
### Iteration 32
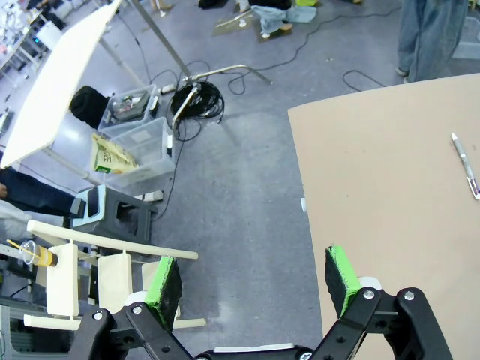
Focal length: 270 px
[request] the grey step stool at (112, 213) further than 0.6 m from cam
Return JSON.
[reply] {"value": true}
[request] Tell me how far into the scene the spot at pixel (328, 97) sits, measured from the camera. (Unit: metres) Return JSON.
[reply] {"value_m": 1.58}

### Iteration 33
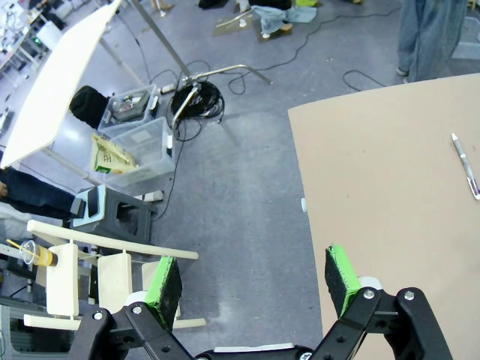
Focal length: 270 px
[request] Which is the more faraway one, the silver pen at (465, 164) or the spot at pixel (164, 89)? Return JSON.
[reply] {"value": "spot at pixel (164, 89)"}
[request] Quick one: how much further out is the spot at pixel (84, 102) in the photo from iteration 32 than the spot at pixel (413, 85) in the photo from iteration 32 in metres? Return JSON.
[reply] {"value_m": 1.47}

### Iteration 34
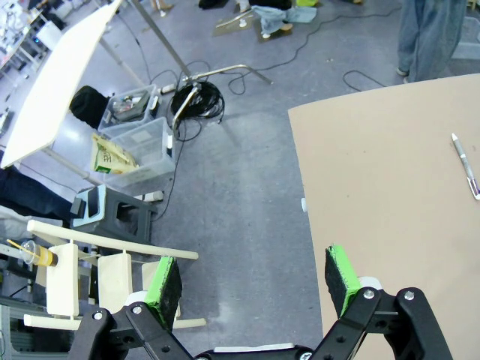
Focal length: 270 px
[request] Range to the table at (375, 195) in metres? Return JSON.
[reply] {"value_m": 0.44}
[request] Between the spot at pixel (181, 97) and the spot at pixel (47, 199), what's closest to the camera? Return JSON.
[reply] {"value": "spot at pixel (47, 199)"}
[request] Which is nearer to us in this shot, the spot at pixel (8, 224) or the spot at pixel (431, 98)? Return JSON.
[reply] {"value": "spot at pixel (431, 98)"}
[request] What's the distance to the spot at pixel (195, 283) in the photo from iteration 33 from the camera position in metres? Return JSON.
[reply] {"value_m": 1.41}
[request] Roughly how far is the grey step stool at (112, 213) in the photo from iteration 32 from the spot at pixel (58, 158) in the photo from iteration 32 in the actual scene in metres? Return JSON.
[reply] {"value_m": 0.43}
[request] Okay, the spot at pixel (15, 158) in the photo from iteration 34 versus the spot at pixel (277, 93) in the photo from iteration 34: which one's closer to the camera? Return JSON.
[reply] {"value": "spot at pixel (15, 158) in the photo from iteration 34"}
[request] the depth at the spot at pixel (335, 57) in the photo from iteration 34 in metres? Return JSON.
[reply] {"value_m": 1.68}
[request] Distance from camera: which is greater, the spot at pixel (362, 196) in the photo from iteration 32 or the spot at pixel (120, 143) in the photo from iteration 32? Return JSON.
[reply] {"value": "spot at pixel (120, 143) in the photo from iteration 32"}
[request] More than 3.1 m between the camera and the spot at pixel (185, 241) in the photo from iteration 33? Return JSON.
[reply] {"value": false}
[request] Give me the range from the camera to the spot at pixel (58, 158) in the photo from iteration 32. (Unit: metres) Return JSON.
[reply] {"value_m": 1.19}
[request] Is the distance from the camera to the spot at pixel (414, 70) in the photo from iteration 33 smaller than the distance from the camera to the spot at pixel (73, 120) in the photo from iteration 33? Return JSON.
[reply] {"value": true}
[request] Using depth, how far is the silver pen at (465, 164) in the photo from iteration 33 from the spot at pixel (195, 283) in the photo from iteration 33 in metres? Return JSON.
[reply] {"value_m": 1.36}
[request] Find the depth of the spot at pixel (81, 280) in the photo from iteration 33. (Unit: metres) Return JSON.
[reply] {"value_m": 1.69}
